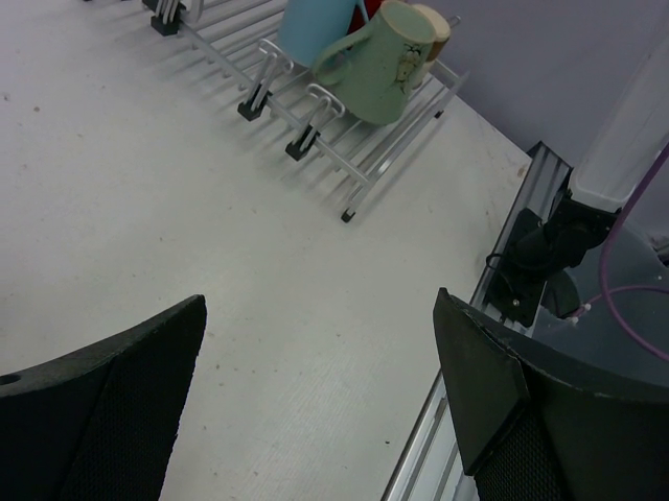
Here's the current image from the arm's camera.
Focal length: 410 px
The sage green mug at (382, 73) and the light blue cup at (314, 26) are 99 mm apart.
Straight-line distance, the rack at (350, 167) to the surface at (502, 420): 372 mm.
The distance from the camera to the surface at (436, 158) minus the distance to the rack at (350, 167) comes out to 182 mm.
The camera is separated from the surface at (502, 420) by 88 mm.
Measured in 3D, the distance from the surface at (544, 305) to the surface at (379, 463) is 325 mm.
